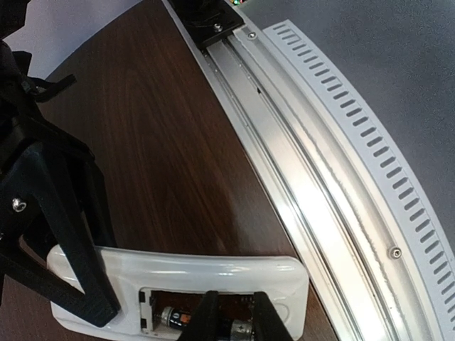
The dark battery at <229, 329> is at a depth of 8.6 centimetres.
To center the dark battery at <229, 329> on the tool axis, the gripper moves 0.2 centimetres left and 0.7 centimetres down.
